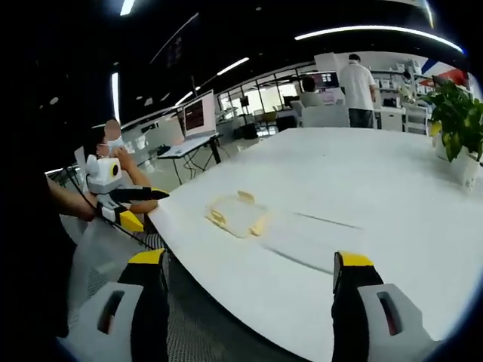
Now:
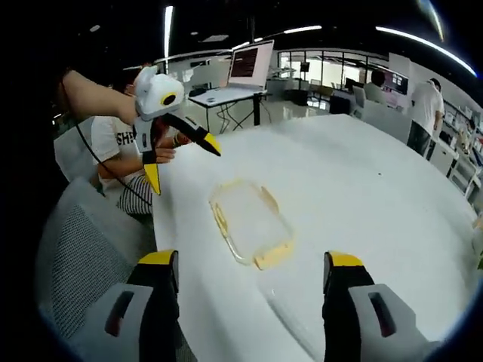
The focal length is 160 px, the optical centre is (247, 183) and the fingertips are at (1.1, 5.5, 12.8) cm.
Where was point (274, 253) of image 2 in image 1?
[261, 222]
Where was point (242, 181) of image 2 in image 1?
[222, 198]
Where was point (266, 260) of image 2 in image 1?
[259, 228]
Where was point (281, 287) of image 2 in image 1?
[276, 239]
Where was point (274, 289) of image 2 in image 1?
[272, 242]
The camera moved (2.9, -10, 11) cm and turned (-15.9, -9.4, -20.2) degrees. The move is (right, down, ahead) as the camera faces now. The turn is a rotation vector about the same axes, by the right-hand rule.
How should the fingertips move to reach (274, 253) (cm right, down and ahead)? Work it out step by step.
In image 1: (261, 222)
Lens distortion: small
With the camera's turn undone = (261, 222) rotated by (15.9, 9.4, 20.2) degrees = (280, 185)
Disparity in y = 185 - 253 = -68 px
Pixels from centre = 185 - 183 = 2 px
Depth = (focal length * move down - pixels from centre * move ahead) / disparity = (160 * (-10) - 2 * 11) / (-68) = (-1600 - 22) / (-68) = -1622 / (-68) = 23.9 cm
Right of the camera ~ 4.4 cm
Down from the camera ~ 11.3 cm
Offset = (right, down, depth) - fingertips = (4.4, 11.3, 23.9) - (1.1, 5.5, 12.8) = (3.3, 5.8, 11.1) cm
Would the fingertips close on that exact spot? no
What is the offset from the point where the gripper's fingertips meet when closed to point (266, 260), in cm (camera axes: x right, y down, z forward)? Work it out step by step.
In image 1: (259, 228)
Lens distortion: too large to triangulate
Depth by eye ~ 22.1 cm
Right of the camera ~ 2.9 cm
Down from the camera ~ 11.6 cm
Offset = (right, down, depth) - fingertips = (2.9, 11.6, 22.1) - (1.1, 5.5, 12.8) = (1.8, 6.1, 9.3) cm
Would the fingertips close on that exact spot? no
